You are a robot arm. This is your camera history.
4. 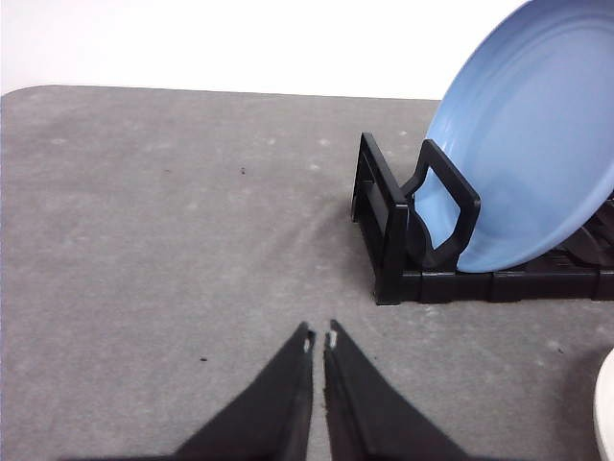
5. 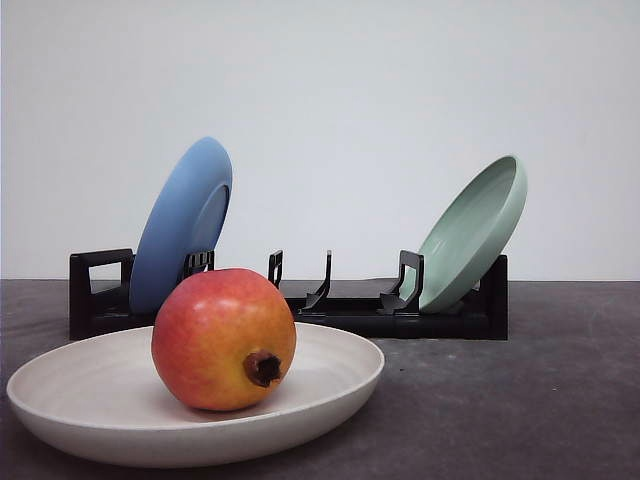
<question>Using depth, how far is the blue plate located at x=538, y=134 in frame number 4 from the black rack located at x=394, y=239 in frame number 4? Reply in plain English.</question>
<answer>approx 5.0 inches</answer>
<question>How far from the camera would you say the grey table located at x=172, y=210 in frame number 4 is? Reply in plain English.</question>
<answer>Looks like 15.2 inches.</answer>
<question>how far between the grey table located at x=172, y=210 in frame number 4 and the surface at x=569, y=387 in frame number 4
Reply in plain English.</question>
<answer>The distance is about 12.7 inches.</answer>
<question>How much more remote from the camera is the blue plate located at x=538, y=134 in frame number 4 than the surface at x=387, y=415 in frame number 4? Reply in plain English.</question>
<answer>It's 8.7 inches farther away.</answer>
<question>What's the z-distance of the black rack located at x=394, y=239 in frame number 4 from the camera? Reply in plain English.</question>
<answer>Close to 10.7 inches.</answer>
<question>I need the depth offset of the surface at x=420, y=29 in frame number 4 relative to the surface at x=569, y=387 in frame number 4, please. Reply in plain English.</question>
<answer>Just about 16.2 inches.</answer>
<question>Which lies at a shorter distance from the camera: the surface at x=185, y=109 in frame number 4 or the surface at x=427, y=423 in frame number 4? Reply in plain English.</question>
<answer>The surface at x=427, y=423 in frame number 4 is nearer.</answer>
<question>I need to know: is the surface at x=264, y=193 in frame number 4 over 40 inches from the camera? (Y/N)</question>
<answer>N</answer>
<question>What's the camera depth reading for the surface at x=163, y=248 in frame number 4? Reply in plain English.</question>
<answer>Somewhere near 13.3 inches.</answer>
